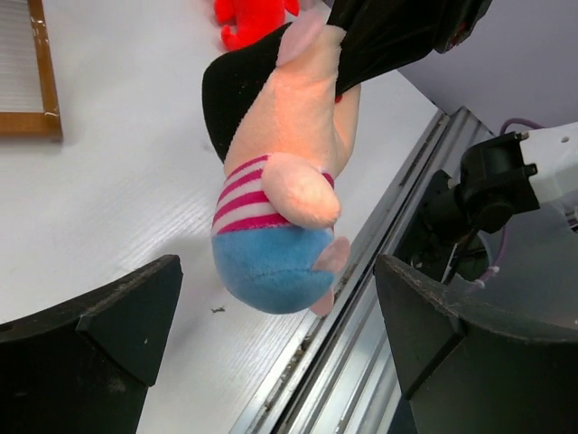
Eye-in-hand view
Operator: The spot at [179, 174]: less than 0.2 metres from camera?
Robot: No
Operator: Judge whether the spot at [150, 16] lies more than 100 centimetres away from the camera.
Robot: No
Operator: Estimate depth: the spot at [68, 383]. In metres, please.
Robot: 0.076 metres or so.
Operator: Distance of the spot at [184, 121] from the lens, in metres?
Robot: The camera is 0.390 metres from the spot at [184, 121].
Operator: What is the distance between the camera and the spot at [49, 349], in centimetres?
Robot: Maybe 7.0 centimetres.
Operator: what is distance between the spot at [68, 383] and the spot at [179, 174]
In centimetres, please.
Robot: That's roughly 30.5 centimetres.
